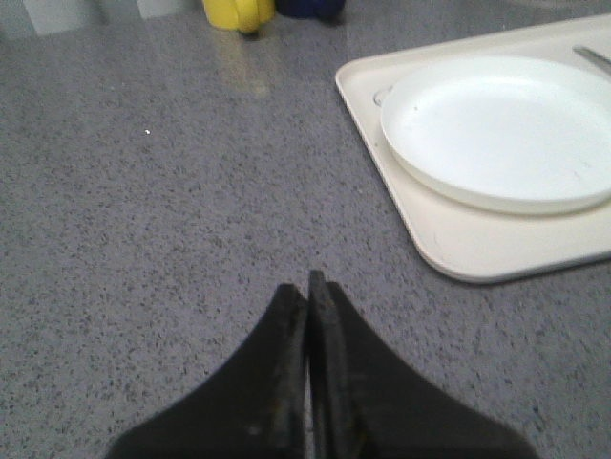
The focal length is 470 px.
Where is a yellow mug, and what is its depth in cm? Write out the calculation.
Location: (227, 16)
Edge pixels: (207, 16), (272, 16)
Size in pixels = 272 - 207 = 65 px
Physical size ~ 7.9 cm
Distance = focal length * physical size / size in pixels = 470 * 7.9 / 65 = 57.1 cm
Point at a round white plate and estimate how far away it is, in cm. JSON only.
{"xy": [506, 134], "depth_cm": 35.9}
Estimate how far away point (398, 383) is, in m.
0.073
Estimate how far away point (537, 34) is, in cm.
46.7
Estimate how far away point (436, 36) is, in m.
0.506
